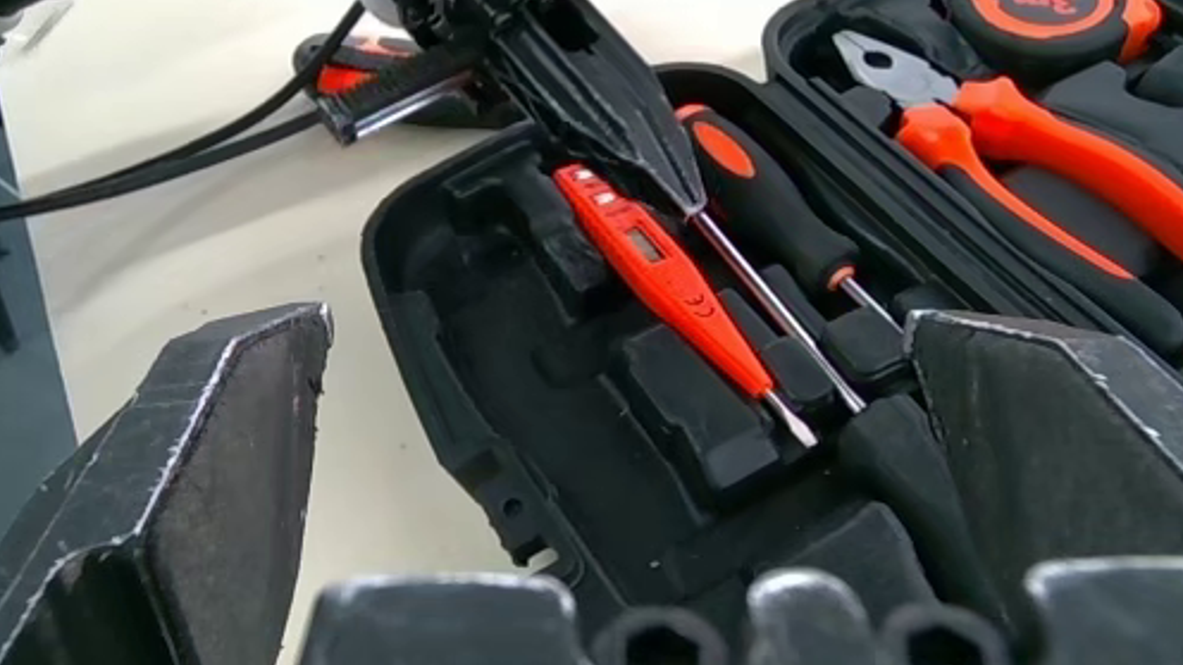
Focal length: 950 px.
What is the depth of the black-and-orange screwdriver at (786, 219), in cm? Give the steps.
Actual size ≈ 1.9 cm
Edges: (758, 246), (805, 202)
Apparent size = √((805 − 758)² + (246 − 202)²) = 64 px
Depth = focal length × actual size / apparent size = 950 × 1.9 / 64 = 28.2 cm
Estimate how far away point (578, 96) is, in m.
0.250
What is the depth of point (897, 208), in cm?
26.3
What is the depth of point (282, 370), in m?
0.087
